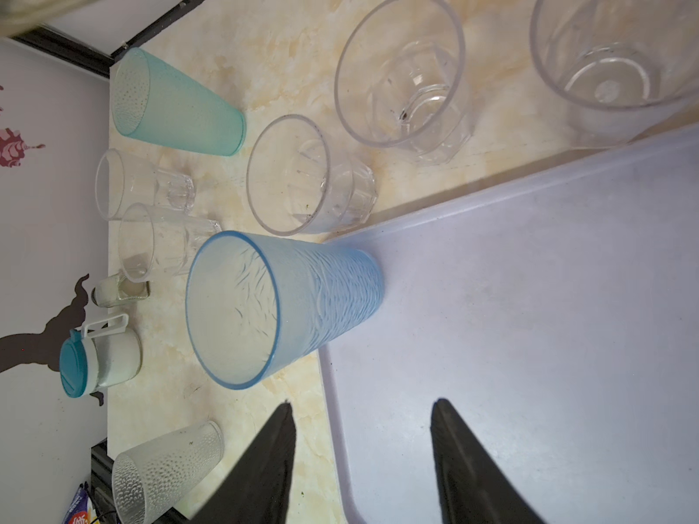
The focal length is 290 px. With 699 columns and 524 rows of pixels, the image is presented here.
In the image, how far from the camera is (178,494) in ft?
1.161

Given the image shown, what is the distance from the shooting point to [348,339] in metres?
0.293

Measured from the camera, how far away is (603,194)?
0.601 feet

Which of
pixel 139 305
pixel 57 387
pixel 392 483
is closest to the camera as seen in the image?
pixel 392 483

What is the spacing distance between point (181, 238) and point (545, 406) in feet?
1.252

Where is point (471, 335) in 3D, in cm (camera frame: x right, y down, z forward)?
(9.7, 5.4, 23.1)

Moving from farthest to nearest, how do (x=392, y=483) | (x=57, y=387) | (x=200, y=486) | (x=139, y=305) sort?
(x=57, y=387)
(x=139, y=305)
(x=200, y=486)
(x=392, y=483)

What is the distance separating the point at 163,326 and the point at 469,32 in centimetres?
54.1

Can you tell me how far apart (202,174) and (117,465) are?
1.132ft

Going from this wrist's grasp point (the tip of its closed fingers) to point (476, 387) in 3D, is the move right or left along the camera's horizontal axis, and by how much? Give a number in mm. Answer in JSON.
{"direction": "right", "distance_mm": 97}

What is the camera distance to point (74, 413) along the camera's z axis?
0.616m

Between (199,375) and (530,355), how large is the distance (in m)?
0.419

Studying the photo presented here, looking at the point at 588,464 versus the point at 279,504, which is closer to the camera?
the point at 279,504

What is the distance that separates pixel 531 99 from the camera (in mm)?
206

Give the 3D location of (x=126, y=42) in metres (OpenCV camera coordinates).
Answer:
(-0.429, -0.397, 0.568)

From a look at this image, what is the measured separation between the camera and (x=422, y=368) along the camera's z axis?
0.254m

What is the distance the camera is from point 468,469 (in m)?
0.066

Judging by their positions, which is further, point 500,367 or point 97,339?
point 97,339

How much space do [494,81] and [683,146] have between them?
0.122 m

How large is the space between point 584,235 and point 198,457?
45.4cm

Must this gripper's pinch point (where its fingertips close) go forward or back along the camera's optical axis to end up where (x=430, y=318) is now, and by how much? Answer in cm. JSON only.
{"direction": "forward", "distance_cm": 15.2}

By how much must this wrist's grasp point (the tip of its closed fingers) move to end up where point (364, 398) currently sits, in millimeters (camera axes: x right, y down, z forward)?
(11, 75, 190)

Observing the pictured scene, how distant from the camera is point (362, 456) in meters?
0.289

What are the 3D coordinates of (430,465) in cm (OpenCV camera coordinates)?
(6.9, 16.1, 25.3)

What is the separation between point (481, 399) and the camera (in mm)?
229

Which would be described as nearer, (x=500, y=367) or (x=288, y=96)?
(x=500, y=367)

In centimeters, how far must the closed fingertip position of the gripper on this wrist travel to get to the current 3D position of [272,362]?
7.1
